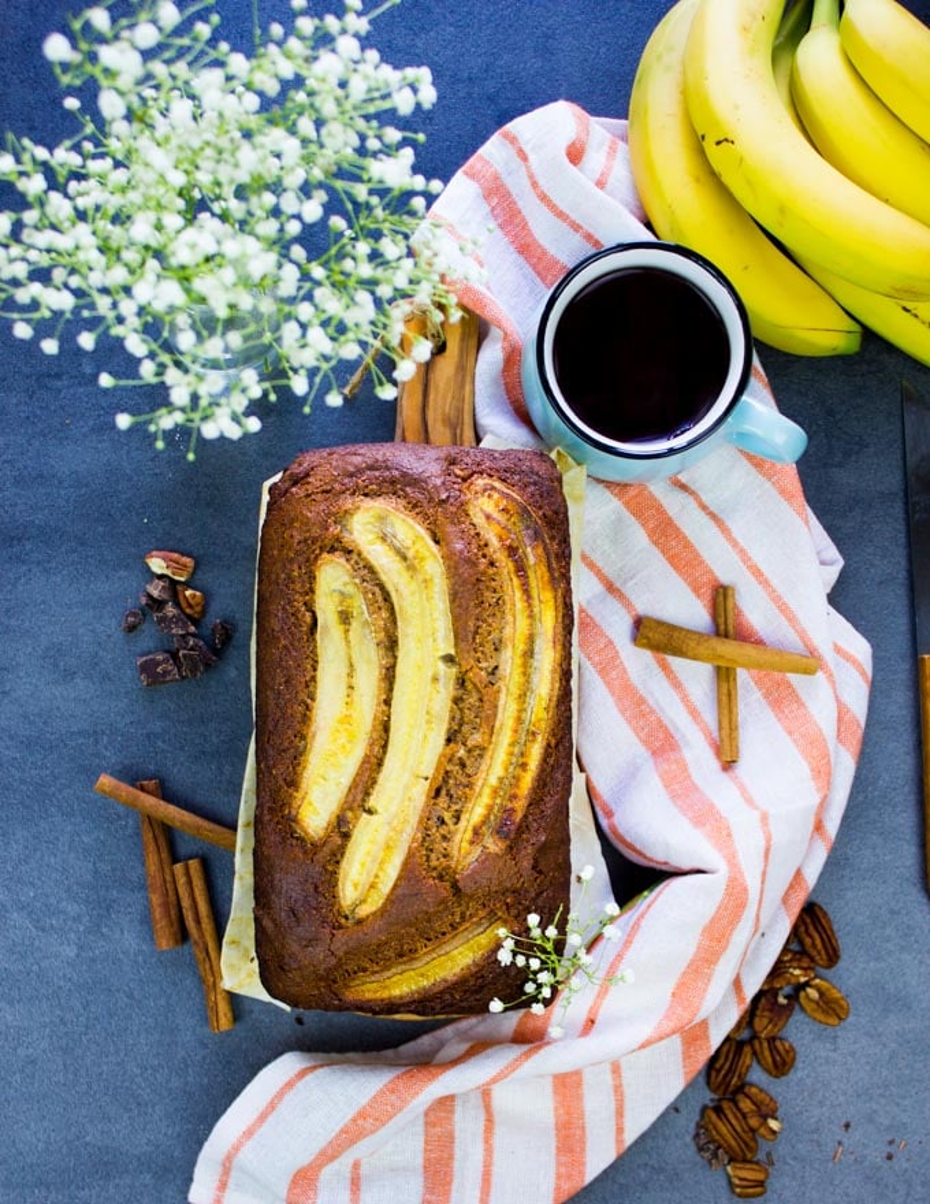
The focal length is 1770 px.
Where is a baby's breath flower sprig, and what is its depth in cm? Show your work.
Pixel: (560, 957)
Edges: (501, 1011), (612, 900)
Size in pixels = sqrt((612 - 501)**2 + (1011 - 900)**2) = 157 px
Real size ~ 6.2 cm
Depth = focal length * real size / size in pixels = 1770 * 6.2 / 157 = 69.9 cm
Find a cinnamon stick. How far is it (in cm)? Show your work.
Pixel: (204, 940)
Edges: (186, 861), (223, 1030)
Size in pixels = sqrt((223 - 186)**2 + (1030 - 861)**2) = 173 px
Real size ~ 7.6 cm
Depth = focal length * real size / size in pixels = 1770 * 7.6 / 173 = 77.8 cm
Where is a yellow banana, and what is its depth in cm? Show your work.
Pixel: (408, 702)
Edges: (379, 907), (416, 521)
Size in pixels = sqrt((416 - 379)**2 + (907 - 521)**2) = 388 px
Real size ~ 14.7 cm
Depth = focal length * real size / size in pixels = 1770 * 14.7 / 388 = 67.1 cm
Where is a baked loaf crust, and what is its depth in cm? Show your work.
Pixel: (410, 723)
Edges: (390, 1014), (427, 448)
Size in pixels = sqrt((427 - 390)**2 + (1014 - 448)**2) = 567 px
Real size ~ 21.7 cm
Depth = focal length * real size / size in pixels = 1770 * 21.7 / 567 = 67.7 cm
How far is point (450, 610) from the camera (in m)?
0.668
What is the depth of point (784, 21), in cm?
69.5
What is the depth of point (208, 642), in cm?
78.0
